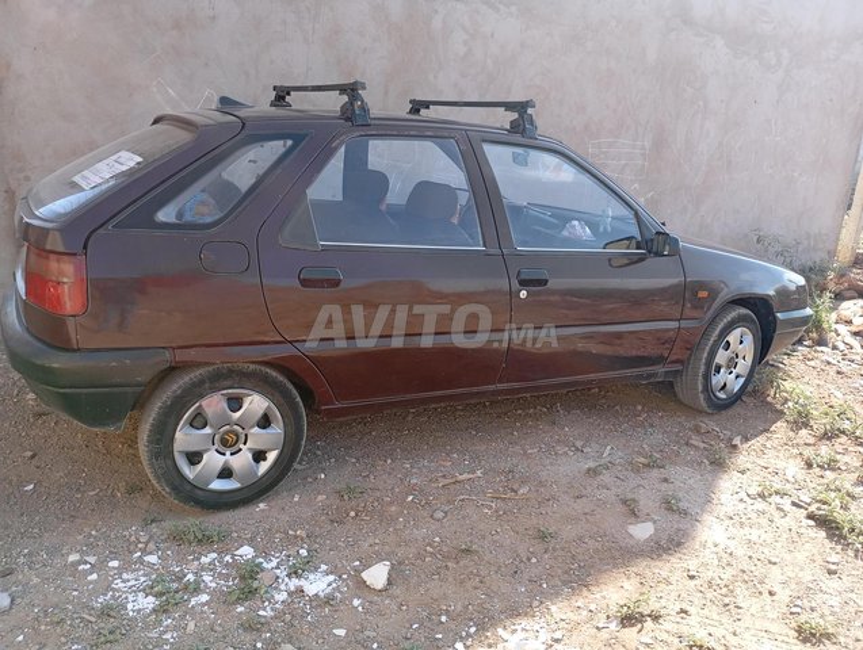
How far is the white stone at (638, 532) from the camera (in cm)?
341.0
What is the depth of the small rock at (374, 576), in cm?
292.0
